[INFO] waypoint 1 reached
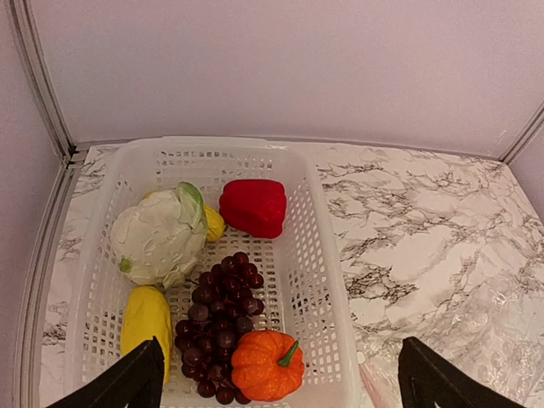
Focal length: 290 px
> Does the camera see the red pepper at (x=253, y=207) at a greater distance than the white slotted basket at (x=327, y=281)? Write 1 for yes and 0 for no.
1
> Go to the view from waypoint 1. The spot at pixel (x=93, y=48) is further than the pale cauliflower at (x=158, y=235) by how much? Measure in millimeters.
~73 millimeters
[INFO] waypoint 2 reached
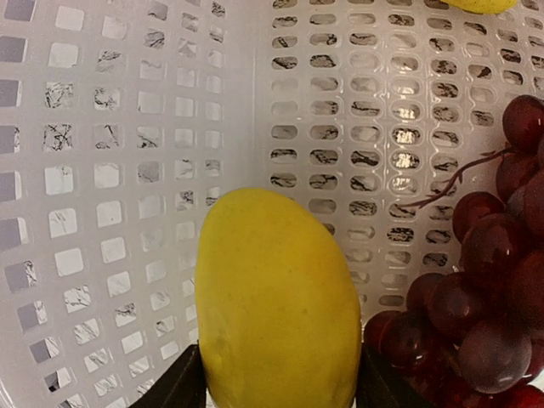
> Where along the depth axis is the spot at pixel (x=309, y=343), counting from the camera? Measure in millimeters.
~67 millimeters
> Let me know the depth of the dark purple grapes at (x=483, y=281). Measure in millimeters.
~58 millimeters
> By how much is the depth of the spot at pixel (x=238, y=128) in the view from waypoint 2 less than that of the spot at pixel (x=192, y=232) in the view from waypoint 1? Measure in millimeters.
203 millimeters
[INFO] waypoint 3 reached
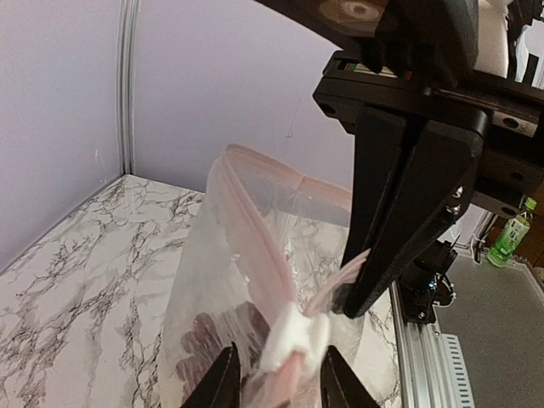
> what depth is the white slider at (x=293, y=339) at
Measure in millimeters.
~84 millimeters
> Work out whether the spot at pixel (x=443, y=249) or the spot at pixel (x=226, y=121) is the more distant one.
the spot at pixel (x=226, y=121)
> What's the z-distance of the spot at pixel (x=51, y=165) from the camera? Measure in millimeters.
~476 millimeters
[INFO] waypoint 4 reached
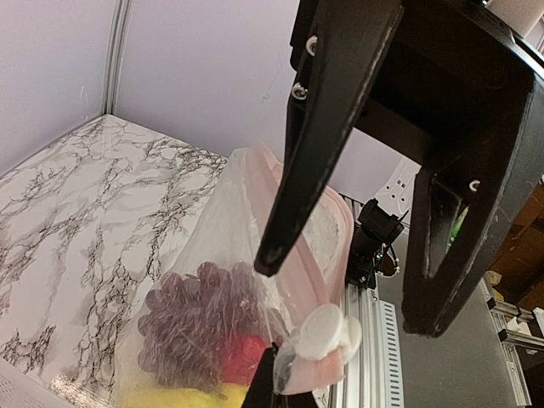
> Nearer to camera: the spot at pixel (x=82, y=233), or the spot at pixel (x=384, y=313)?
the spot at pixel (x=82, y=233)
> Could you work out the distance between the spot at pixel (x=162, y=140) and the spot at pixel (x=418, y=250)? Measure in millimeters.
~723 millimeters
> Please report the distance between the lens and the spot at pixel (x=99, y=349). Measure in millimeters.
~283 millimeters
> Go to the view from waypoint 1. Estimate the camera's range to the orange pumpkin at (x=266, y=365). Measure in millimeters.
~246 millimeters
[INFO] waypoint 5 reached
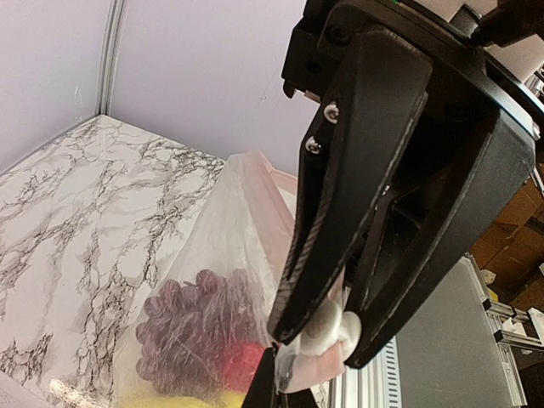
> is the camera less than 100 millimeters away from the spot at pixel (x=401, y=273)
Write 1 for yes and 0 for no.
1
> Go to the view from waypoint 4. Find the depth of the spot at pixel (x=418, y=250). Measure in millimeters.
~82 millimeters
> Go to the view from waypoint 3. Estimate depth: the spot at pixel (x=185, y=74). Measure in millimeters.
~612 millimeters
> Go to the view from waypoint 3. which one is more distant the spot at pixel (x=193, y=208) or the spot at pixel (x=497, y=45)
the spot at pixel (x=193, y=208)
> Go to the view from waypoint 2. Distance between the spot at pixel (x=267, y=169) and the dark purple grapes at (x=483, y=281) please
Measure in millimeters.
~87 millimeters
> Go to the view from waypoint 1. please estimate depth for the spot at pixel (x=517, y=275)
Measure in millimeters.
~451 millimeters
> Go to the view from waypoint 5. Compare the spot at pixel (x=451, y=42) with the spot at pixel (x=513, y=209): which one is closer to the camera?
the spot at pixel (x=451, y=42)
